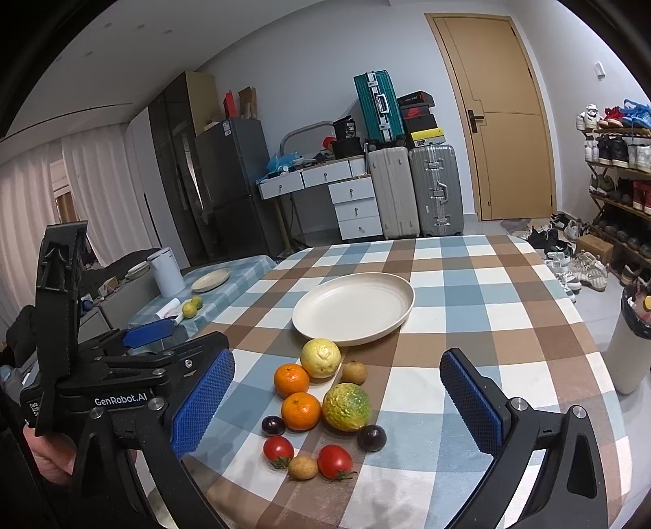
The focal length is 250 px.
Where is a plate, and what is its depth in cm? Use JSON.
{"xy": [356, 309], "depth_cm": 42.0}
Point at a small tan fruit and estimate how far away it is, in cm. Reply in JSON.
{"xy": [304, 467], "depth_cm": 17.1}
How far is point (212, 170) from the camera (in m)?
2.097
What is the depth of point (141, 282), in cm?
107.6
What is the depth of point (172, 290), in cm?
105.4
